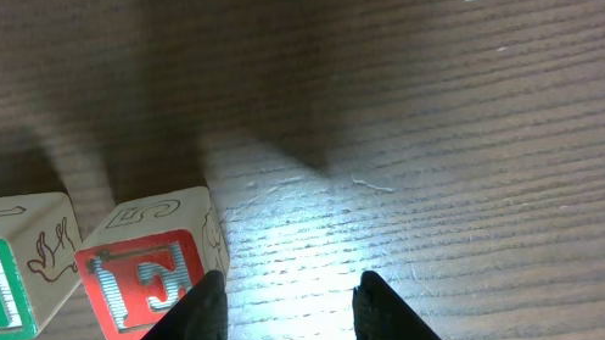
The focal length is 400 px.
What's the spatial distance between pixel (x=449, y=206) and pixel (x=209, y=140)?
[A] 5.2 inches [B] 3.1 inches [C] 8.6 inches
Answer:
B
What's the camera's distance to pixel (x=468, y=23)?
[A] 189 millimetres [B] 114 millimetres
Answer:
B
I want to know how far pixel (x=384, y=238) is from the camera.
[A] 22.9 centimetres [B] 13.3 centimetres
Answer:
B
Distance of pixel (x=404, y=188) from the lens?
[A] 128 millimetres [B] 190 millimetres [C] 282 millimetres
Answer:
A
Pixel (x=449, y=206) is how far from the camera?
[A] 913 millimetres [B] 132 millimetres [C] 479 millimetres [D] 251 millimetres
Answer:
B
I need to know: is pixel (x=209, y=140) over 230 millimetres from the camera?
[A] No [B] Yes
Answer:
A
